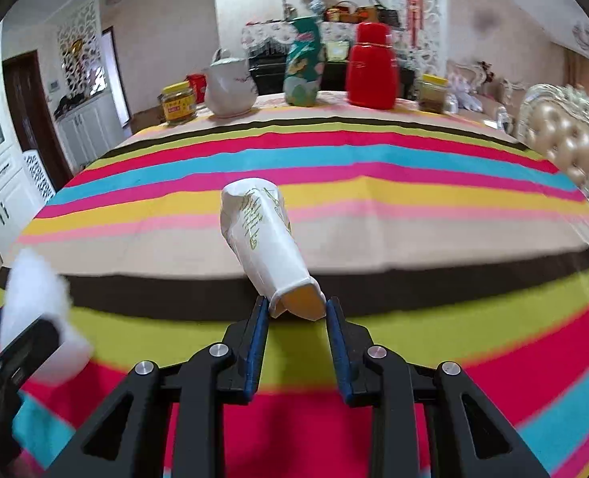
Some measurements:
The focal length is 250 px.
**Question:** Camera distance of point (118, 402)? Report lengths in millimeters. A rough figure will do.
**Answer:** 48

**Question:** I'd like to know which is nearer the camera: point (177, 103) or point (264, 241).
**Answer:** point (264, 241)

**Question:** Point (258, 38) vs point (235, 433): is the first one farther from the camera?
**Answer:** Yes.

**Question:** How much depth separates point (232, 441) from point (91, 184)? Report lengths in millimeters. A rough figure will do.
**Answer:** 257

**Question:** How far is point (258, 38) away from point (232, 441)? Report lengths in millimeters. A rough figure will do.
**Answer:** 2417

